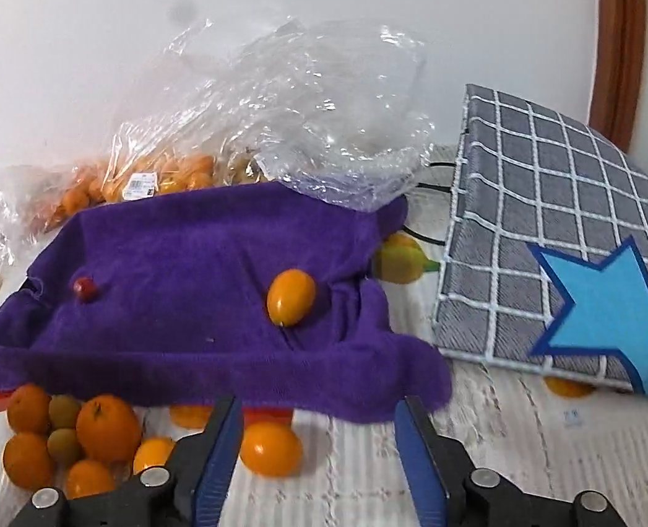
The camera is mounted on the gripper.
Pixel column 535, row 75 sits 439 millimetres from the camera.
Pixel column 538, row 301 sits 235 millimetres from the camera.
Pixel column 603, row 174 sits 304 millimetres from the camera.
